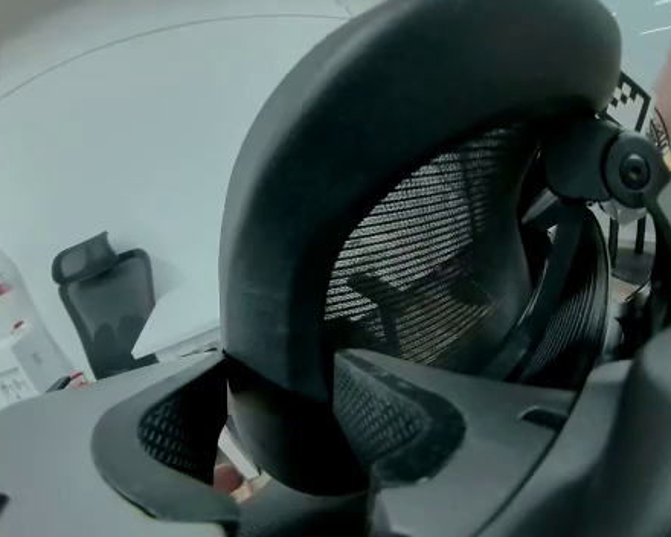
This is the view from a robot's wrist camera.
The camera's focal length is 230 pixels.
Operator: The point at (246,115) is how far from the camera? Tell me briefly.
Robot: It's 108.4cm away.
Operator: In this picture, how far from the camera is the point at (209,246)? Tell me briefly.
Robot: About 111.6cm from the camera.
Operator: Estimate depth: the point at (66,215). Tell me briefly.
Robot: The point at (66,215) sits about 67.1cm away.
Operator: How far from the point at (209,246) is the point at (246,115)? Tell me briefly.
Robot: That's roughly 80.2cm.
